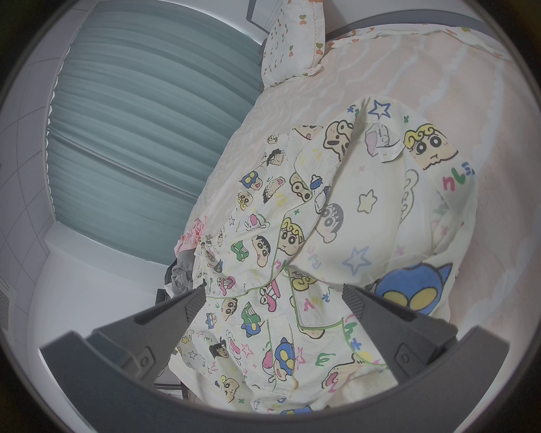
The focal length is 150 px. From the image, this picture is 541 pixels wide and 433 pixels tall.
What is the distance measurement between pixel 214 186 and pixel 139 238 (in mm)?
1956

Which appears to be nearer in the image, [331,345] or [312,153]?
[331,345]

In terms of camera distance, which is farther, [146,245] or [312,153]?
[146,245]

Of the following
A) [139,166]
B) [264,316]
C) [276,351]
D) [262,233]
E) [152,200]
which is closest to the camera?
[276,351]

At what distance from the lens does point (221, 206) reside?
493 mm

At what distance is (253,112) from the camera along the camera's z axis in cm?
76.1

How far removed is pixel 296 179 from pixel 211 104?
1.43 m

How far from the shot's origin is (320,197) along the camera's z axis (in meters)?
0.16

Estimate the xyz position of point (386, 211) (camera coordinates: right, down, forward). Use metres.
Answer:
(0.097, -0.004, 0.102)

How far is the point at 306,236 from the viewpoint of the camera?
0.524 ft

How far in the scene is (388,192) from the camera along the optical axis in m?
0.10

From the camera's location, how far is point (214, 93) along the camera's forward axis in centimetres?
101.2

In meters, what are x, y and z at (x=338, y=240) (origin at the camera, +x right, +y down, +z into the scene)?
(0.066, 0.022, 0.131)

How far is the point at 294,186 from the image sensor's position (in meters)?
0.19

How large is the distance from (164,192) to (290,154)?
1779mm

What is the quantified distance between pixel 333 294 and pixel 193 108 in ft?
5.22

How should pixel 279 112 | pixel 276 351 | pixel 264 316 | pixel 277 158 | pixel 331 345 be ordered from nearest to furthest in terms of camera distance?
pixel 331 345, pixel 276 351, pixel 264 316, pixel 277 158, pixel 279 112

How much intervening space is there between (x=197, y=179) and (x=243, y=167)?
1.29 meters

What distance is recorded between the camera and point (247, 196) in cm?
30.1

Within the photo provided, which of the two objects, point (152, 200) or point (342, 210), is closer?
point (342, 210)

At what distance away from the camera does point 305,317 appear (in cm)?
10.9

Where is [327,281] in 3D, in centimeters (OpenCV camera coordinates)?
(5.3, 6.0, 12.2)

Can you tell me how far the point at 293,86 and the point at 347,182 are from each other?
1.602 feet
